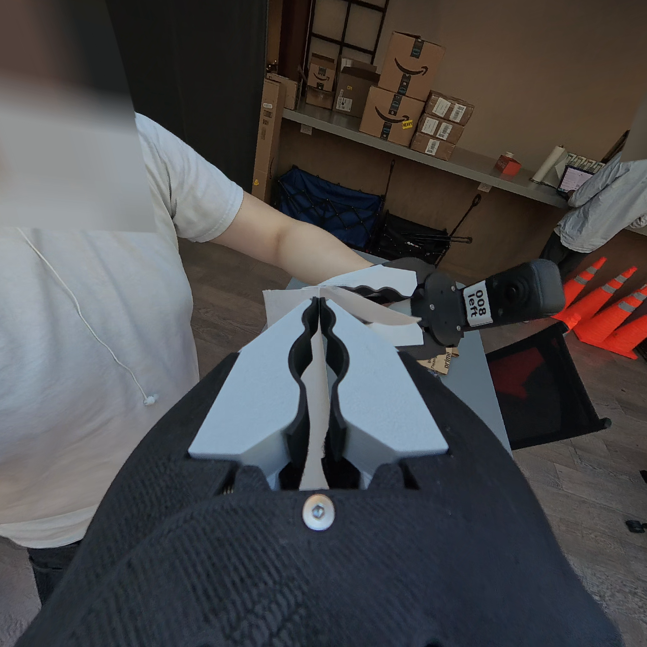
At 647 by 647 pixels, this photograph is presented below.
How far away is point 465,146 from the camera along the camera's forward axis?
4063mm

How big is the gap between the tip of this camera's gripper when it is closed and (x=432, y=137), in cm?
276.5

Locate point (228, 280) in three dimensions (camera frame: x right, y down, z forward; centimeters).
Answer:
(-79.5, -36.4, 228.4)

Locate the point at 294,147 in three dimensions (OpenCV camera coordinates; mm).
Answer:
(-304, -1819, 2800)

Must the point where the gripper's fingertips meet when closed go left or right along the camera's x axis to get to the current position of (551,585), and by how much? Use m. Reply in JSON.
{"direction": "right", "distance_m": 0.039}

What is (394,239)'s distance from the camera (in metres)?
2.728

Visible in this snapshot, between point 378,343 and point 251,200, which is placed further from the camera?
point 251,200

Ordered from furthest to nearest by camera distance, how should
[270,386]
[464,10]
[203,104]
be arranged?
[464,10] → [203,104] → [270,386]

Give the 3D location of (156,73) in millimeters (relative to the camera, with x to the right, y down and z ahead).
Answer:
(-1492, -2240, 2430)

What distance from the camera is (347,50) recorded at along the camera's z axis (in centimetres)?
378.9

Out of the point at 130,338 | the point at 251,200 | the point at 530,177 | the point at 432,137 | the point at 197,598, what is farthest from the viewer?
the point at 530,177

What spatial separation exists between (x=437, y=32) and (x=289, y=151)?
270.3 cm

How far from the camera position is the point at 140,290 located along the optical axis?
337mm

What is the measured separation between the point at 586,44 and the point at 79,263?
5.510m

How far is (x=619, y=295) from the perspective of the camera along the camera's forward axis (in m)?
2.917

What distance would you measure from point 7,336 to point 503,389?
1.228m

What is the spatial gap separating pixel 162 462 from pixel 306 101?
3.669 m

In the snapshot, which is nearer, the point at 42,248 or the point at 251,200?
the point at 42,248

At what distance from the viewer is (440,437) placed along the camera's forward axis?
6.8 centimetres

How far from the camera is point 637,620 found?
1.250 metres

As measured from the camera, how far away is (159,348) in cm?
36.5

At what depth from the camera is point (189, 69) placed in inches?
93.17

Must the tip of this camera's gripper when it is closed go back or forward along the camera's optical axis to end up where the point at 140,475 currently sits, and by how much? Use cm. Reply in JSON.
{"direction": "back", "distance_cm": 9.3}

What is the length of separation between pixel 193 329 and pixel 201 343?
0.443 feet

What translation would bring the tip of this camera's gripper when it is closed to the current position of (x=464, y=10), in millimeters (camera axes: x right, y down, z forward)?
(1711, -3775, 3137)

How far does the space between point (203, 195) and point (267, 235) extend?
0.107m

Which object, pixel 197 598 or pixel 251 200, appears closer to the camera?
pixel 197 598
